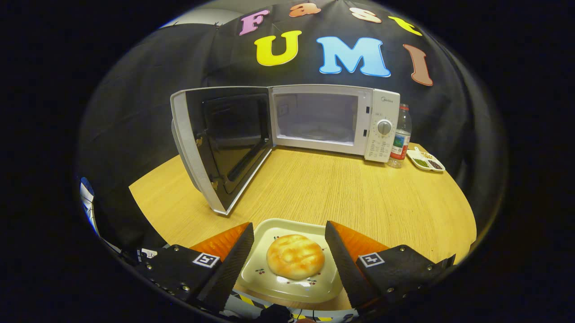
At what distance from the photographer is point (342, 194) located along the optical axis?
0.291m

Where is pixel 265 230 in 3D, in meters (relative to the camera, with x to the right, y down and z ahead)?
(-0.042, 0.117, 0.213)

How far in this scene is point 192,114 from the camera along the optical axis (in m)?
0.139

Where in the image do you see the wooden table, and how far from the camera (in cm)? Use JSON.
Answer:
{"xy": [359, 193], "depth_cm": 28.8}

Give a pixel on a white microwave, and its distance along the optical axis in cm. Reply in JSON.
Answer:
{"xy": [380, 126], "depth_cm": 32.1}

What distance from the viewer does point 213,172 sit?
0.200 m

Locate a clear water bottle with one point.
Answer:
(401,141)

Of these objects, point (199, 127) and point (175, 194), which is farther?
point (175, 194)

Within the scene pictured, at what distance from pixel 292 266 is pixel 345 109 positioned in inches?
16.88

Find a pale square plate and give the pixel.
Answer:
(269,278)

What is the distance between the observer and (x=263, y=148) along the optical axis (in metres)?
0.414

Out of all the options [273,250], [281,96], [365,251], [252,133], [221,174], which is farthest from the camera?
[281,96]

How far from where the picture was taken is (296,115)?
443mm

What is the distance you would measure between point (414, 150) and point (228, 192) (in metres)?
0.693

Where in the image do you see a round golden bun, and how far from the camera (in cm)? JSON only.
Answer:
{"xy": [294, 257], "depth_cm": 13.7}

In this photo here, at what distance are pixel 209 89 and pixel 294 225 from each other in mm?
263

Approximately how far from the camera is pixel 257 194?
0.305m

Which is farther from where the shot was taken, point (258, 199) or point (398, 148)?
point (398, 148)

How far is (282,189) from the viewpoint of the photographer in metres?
0.316

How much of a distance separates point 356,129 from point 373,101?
0.345ft

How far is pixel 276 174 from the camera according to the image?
0.373 m

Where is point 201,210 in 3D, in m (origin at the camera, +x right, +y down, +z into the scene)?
(-0.194, 0.106, 0.262)
